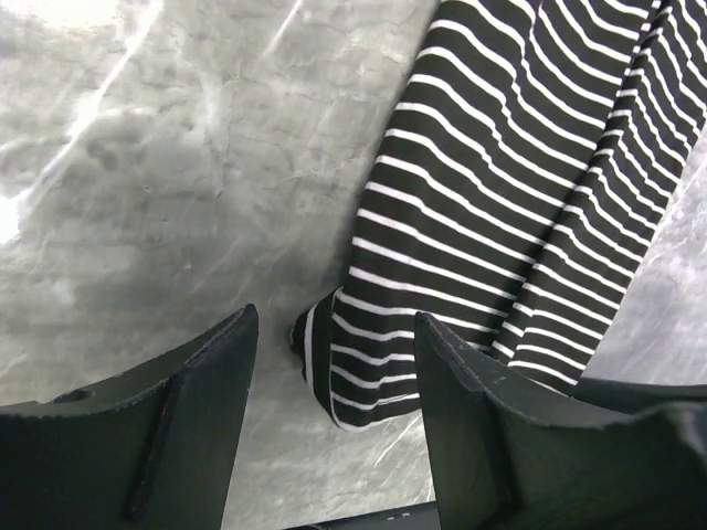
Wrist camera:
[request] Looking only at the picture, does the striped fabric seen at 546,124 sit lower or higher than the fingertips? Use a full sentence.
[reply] In the picture, the striped fabric seen at 546,124 appears higher than the fingertips.
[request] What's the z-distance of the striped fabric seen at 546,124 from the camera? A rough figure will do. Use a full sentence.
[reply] The z-distance from the camera to the striped fabric seen at 546,124 is 7 in.
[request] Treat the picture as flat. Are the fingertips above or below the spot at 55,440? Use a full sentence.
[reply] The fingertips appear above the spot at 55,440 in the picture.
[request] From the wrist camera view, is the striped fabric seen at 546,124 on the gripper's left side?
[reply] No
